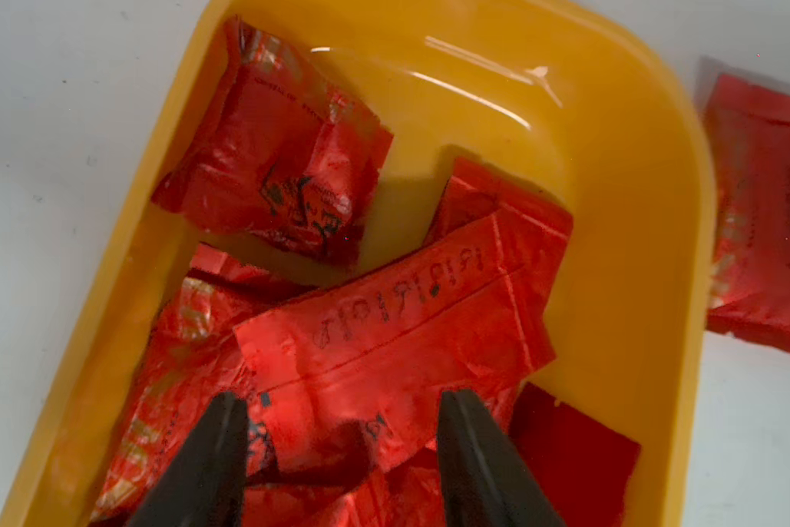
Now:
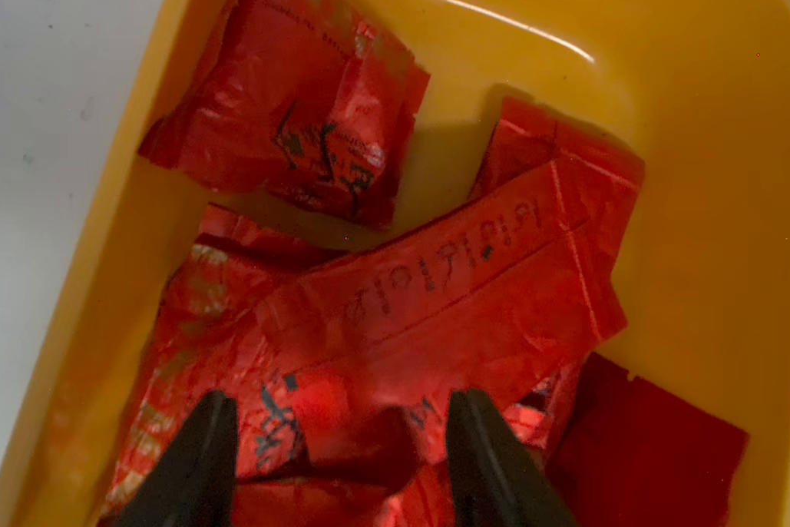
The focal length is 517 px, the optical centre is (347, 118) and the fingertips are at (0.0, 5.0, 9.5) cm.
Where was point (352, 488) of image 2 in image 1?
[313, 490]
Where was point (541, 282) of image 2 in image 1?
[482, 317]
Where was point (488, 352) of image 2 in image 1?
[434, 376]
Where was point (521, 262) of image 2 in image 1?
[465, 299]
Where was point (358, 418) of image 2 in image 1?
[321, 431]
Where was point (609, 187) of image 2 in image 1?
[542, 236]
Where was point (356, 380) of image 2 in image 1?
[321, 398]
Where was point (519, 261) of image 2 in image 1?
[463, 299]
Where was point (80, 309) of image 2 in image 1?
[96, 329]
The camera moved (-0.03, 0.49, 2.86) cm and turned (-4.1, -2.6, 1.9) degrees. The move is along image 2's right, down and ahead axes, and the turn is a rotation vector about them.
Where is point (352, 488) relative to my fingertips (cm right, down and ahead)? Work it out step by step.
In image 1: (313, 490)
Lens distortion: small
Corrected for the turn = (313, 490) rotated by (4.1, 2.6, -1.9) degrees = (349, 437)
Disparity in y = 437 - 488 = -51 px
Pixels from centre = 437 - 118 = 319 px
Depth = (focal length * move down - pixels from centre * move ahead) / disparity = (517 * 0.49 - 319 * 2.86) / (-51) = (253.33 - 912.34) / (-51) = -659.01 / (-51) = 12.9 cm
Right of the camera ~ 0.1 cm
Down from the camera ~ 8.7 cm
From the fingertips = (right, down, depth) - fingertips = (0.1, 8.7, 12.9) - (0.0, 5.0, 9.5) = (0.1, 3.7, 3.4) cm
If I closed now, would that point be between the fingertips? no
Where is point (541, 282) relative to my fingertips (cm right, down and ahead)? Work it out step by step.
In image 1: (482, 317)
Lens distortion: small
Corrected for the turn = (482, 317) rotated by (4.1, 2.6, -1.9) degrees = (510, 273)
Disparity in x = 510 - 541 = -31 px
Pixels from centre = 510 - 347 = 163 px
Depth = (focal length * move right - pixels from centre * move ahead) / disparity = (517 * (-0.03) - 163 * 2.86) / (-31) = (-15.51 - 466.18) / (-31) = -481.69 / (-31) = 15.5 cm
Right of the camera ~ 5.8 cm
Down from the camera ~ 4.6 cm
From the fingertips = (right, down, depth) - fingertips = (5.8, 4.6, 15.5) - (0.0, 5.0, 9.5) = (5.8, -0.4, 6.0) cm
If I closed now, would that point be between the fingertips? no
